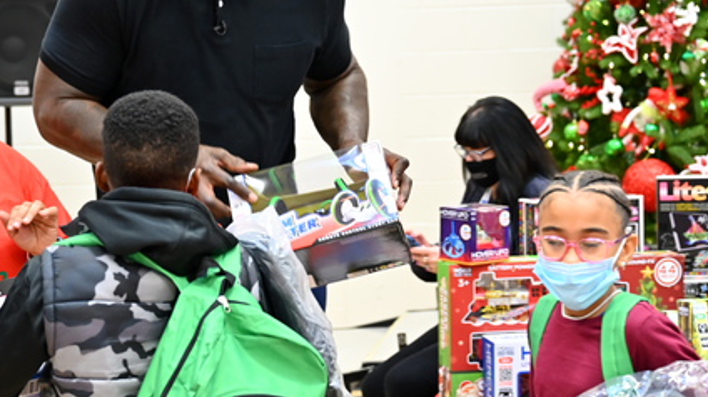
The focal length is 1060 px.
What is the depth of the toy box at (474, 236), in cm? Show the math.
Edges: (439, 233), (510, 232)
Actual size: about 17.5 cm
Size in the image = sqrt((510 - 439)^2 + (233 - 232)^2) = 71 px
Distance from the camera = focal length * actual size / size in the image = 1060 * 17.5 / 71 = 261.3 cm
